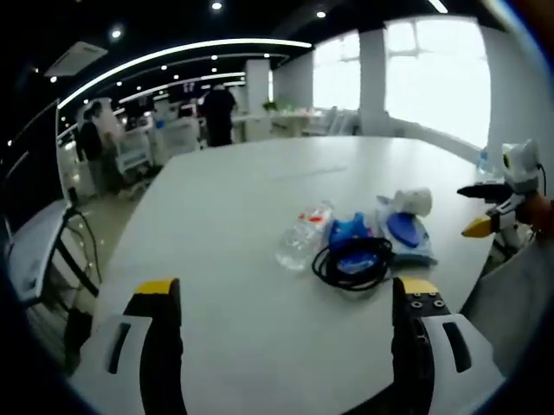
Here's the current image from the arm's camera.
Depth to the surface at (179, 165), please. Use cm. around 75.7 centimeters
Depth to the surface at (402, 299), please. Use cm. around 7.4 centimeters
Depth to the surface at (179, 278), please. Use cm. around 24.4 centimeters
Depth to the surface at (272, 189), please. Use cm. around 50.5 centimeters
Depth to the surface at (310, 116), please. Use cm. around 304.8 centimeters
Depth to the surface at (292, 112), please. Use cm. around 320.1 centimeters
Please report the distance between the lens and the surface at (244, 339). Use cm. around 17.2 centimeters
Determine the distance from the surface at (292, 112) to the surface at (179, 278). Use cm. around 349.3 centimeters
